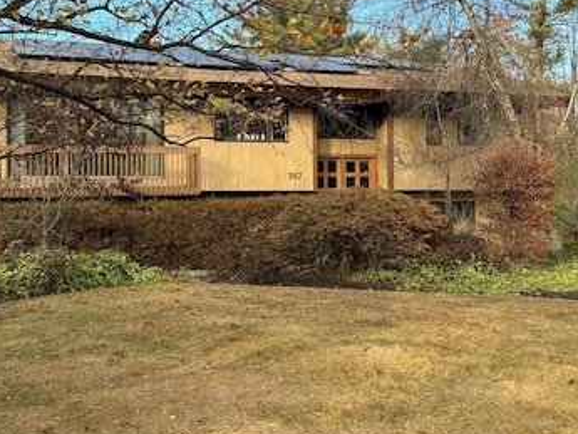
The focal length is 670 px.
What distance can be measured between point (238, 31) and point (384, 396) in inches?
124

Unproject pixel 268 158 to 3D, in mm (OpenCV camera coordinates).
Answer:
(-542, -1541, 17466)

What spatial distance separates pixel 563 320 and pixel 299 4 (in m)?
6.43

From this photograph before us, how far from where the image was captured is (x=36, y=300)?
1058cm

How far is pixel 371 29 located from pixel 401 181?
482 inches

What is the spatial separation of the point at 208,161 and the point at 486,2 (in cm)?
774

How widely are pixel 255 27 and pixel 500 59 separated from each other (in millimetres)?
14189

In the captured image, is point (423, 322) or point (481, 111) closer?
point (423, 322)

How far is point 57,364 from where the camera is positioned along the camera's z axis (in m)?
6.63

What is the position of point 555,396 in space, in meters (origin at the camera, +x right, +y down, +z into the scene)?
(2.12, 1.43, 5.64)

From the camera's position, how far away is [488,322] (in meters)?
8.42

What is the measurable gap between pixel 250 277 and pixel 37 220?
14.3 ft

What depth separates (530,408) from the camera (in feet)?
17.5

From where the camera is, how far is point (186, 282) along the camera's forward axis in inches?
501

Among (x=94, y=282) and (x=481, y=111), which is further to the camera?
(x=481, y=111)

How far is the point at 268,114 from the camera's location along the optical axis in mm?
4949

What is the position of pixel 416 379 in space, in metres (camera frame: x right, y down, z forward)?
(1.09, 1.40, 5.99)

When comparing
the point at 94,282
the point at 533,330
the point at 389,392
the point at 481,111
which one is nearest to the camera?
the point at 389,392

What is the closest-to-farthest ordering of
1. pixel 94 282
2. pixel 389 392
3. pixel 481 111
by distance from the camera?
1. pixel 389 392
2. pixel 94 282
3. pixel 481 111

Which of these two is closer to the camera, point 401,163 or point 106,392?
point 106,392

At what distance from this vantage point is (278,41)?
405 cm

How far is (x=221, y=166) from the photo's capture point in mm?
16767

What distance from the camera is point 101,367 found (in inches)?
256
